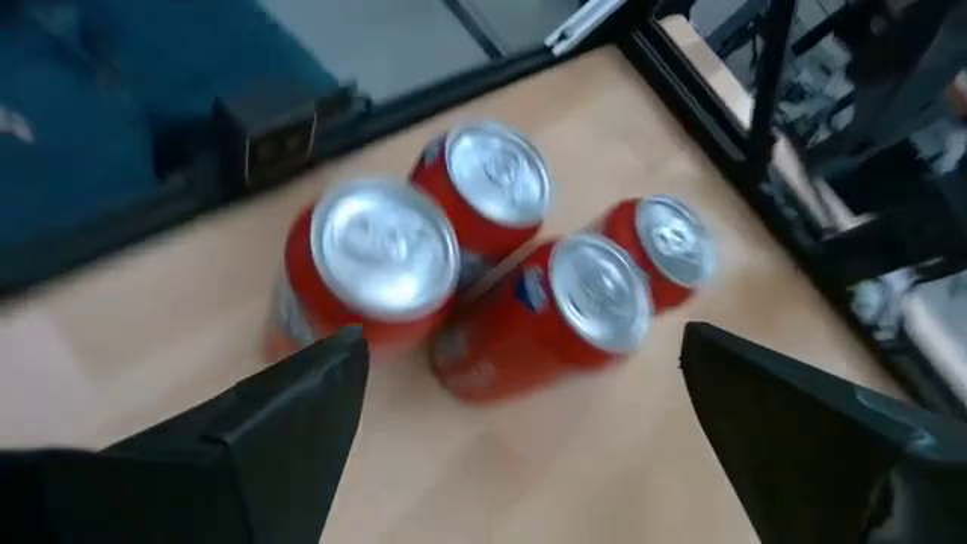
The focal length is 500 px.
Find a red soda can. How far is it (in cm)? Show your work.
Position in the image: (370, 269)
Edge pixels: (281, 273), (459, 256)
Size in the image = √((459 − 281)² + (273 − 256)²) = 179 px
Actual size ≈ 6.3 cm
Depth = focal length × actual size / size in the image = 500 × 6.3 / 179 = 17.6 cm
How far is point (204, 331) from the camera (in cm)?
24.5
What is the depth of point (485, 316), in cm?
23.5
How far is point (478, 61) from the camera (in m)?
0.41
